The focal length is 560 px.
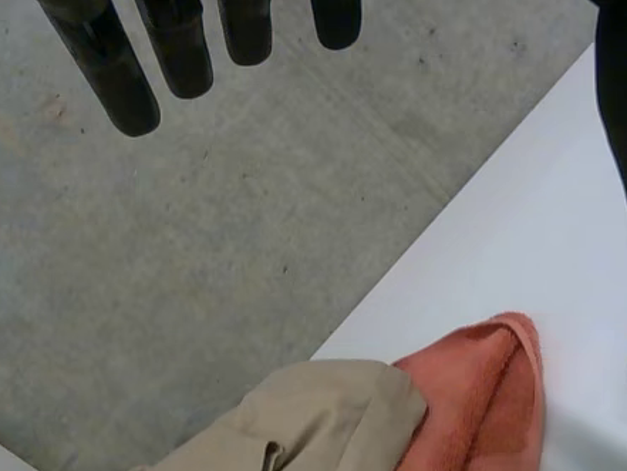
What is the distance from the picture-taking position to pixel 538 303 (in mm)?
382

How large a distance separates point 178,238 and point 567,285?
446mm

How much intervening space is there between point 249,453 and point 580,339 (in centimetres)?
21.0

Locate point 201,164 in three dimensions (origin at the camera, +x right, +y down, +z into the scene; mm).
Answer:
(-130, -83, 665)

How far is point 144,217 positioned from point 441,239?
34.4 cm

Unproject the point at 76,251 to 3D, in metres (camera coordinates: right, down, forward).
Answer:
(-0.267, 0.018, 0.648)

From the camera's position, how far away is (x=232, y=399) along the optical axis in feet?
2.262

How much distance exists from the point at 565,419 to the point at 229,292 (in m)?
0.460

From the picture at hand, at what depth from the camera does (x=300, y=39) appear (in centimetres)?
67.6

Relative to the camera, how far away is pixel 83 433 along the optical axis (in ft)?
2.173

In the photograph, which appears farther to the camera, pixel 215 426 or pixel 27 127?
pixel 27 127

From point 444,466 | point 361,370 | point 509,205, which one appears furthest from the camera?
point 509,205

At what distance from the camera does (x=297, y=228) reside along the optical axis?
690 millimetres

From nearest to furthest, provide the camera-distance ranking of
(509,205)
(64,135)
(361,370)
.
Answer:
(361,370)
(509,205)
(64,135)

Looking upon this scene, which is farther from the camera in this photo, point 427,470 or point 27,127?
point 27,127

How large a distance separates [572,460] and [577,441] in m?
0.011

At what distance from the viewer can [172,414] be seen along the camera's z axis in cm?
67.9

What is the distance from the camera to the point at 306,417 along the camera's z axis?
1.122ft

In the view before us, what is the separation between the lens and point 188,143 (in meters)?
0.661

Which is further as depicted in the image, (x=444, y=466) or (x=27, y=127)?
(x=27, y=127)

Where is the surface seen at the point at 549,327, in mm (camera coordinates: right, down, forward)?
(154, 60, 352)

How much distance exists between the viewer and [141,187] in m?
0.656

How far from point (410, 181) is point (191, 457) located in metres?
0.448
